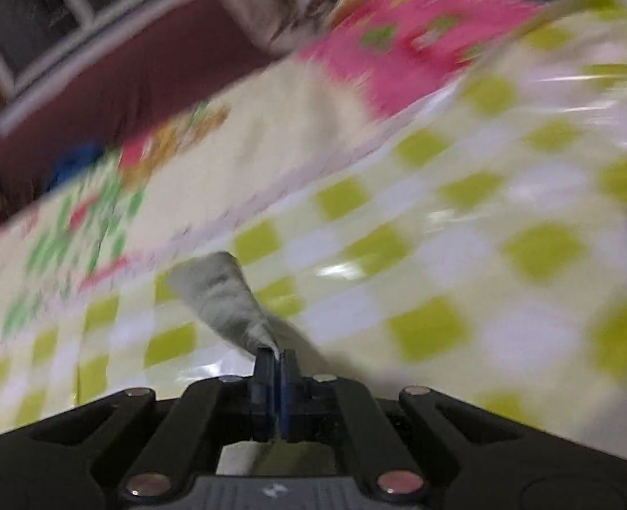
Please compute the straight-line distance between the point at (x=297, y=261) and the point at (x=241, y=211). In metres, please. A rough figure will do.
0.15m
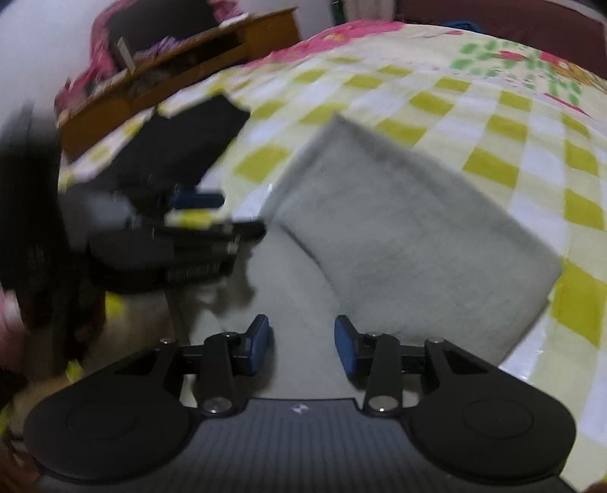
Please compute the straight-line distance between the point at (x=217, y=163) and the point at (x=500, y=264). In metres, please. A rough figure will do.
0.33m
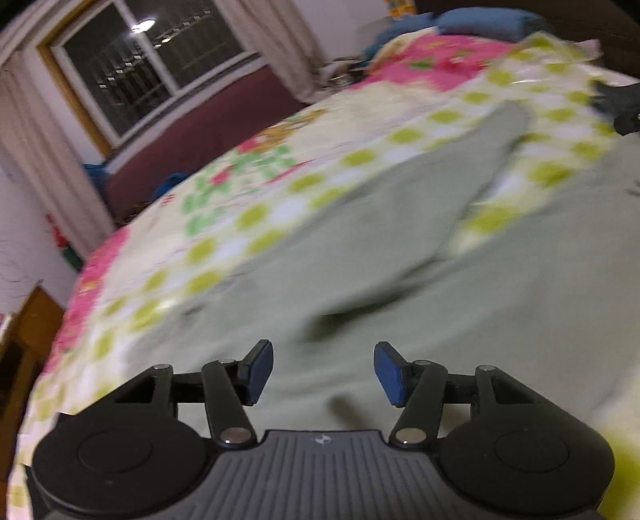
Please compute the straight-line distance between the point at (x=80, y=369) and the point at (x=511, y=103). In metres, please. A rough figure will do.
0.99m
